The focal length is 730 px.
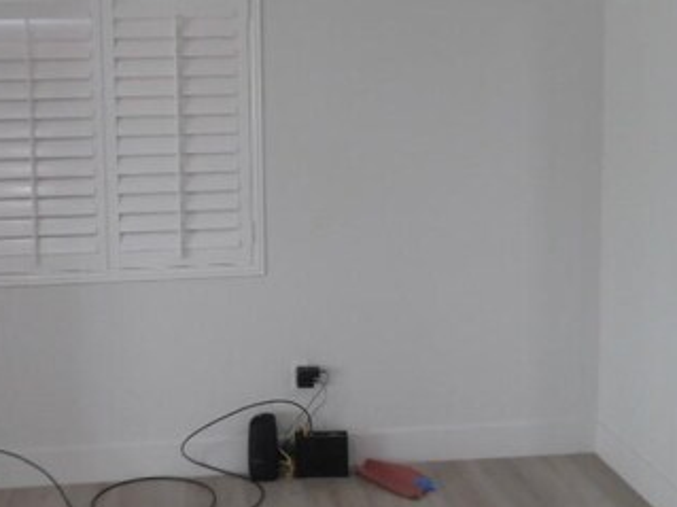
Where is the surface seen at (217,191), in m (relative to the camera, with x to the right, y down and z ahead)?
(-0.50, -0.26, 2.98)

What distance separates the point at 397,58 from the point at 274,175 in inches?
27.7

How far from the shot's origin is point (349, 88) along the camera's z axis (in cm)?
297

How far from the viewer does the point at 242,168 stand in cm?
297

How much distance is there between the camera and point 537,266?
10.6 ft

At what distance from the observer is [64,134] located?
2831 mm

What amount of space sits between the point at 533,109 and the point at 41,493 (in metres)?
2.55

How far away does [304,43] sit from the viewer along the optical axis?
291 centimetres

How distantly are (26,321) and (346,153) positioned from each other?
146cm

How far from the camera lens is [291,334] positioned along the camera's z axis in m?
3.13

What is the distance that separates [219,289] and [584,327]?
1591 millimetres

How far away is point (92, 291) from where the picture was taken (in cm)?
298

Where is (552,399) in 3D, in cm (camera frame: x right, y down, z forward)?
(93, 62, 336)

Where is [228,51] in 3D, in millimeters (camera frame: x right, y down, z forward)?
(-447, -817, 2869)

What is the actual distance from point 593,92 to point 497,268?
0.86 meters

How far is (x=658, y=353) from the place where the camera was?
2916 millimetres

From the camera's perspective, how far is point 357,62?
9.69 feet

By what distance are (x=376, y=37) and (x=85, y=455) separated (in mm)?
2080
